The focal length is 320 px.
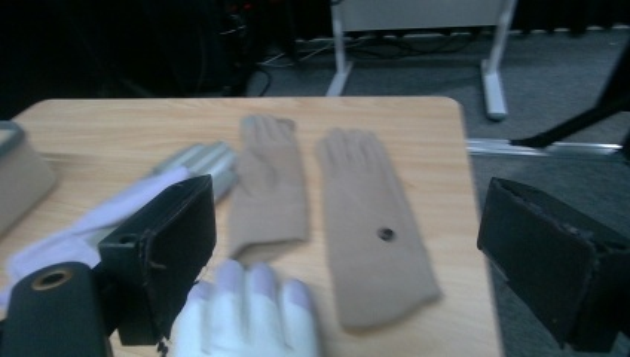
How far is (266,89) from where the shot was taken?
1.811 meters

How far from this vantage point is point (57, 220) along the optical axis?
1.297 feet

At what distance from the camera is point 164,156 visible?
0.461m

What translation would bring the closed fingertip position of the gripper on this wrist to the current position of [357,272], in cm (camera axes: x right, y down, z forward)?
(2.8, 7.6, 16.8)

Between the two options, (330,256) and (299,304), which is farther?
(330,256)

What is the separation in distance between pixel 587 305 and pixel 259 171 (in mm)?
360

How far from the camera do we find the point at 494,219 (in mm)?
85

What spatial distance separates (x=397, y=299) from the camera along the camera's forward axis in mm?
259

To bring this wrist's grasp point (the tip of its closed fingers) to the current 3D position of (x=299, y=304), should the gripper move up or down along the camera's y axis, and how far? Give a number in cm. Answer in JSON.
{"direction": "down", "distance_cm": 9.1}

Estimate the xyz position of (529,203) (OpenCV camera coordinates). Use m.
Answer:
(0.050, 0.006, 0.074)

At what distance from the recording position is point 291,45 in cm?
197.7

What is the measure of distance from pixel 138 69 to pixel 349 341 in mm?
1679

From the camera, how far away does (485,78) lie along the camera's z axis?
59.92 inches

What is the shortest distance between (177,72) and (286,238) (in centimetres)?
151.6

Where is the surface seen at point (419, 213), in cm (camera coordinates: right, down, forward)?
(10.7, 3.6, 32.9)

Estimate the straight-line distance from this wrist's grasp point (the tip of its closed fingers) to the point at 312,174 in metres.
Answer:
0.280

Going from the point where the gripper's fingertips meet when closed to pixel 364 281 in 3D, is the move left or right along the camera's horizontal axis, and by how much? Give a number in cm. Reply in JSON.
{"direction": "right", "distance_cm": 3.4}

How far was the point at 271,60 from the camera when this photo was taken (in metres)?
2.083

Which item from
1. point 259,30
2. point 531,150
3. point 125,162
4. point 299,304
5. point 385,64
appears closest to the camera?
point 299,304

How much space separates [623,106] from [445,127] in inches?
40.69

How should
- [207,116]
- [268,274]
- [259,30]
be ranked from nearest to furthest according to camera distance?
1. [268,274]
2. [207,116]
3. [259,30]

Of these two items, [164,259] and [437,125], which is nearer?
[164,259]

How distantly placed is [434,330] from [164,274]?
239mm

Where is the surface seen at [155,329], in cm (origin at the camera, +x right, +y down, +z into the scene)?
(-3.3, 3.1, 6.6)

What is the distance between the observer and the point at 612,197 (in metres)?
1.039

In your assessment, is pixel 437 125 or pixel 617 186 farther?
pixel 617 186

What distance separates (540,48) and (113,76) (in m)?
2.140
